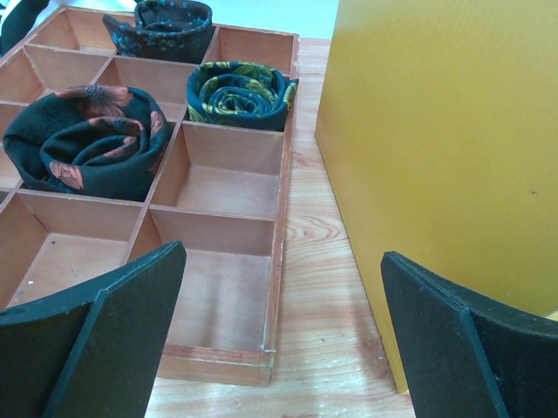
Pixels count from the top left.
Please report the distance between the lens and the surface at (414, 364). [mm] 112 mm or so.
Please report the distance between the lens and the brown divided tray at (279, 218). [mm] 221 mm or so.
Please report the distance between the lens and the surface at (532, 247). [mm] 105 mm or so.
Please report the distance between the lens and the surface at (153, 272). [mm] 115 mm or so.
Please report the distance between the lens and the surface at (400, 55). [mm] 171 mm or so.
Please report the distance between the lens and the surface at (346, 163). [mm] 258 mm or so.
